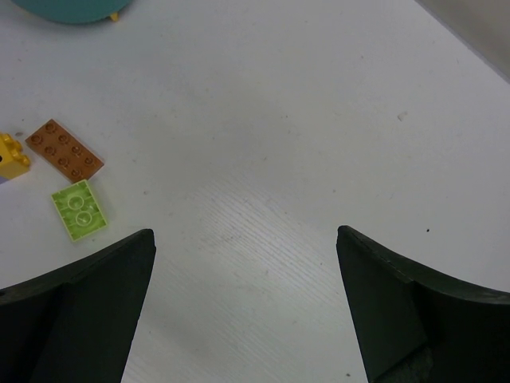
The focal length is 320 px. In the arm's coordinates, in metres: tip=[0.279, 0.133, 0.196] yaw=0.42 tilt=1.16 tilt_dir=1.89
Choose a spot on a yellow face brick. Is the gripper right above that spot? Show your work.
Yellow face brick: pixel (14, 163)
Spot straight below the gripper: (211, 260)
Offset right in the image ~ -0.174 m
Offset up in the image ~ 0.078 m
Image right, in the arm's axes = (cos(yaw), sin(yaw)) = (cos(0.42), sin(0.42)) = (0.913, 0.408)
Image up, in the arm's axes = (-sin(yaw), cos(yaw)) = (-0.408, 0.913)
Move = offset right * image right + offset up * image up = -0.174 * (0.913, 0.408) + 0.078 * (-0.408, 0.913) = (-0.191, 0.000) m
New position = tip + move = (0.279, 0.133) + (-0.191, 0.000) = (0.088, 0.133) m
Distance to move = sqrt((-0.191)**2 + 0.000**2) = 0.191 m
Lined up (within 0.02 m)? 0.191 >= 0.02, so no
